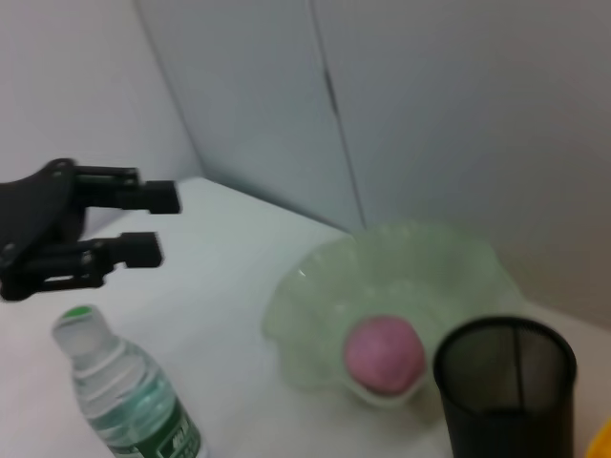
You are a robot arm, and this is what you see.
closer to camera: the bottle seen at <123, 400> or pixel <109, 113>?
the bottle seen at <123, 400>
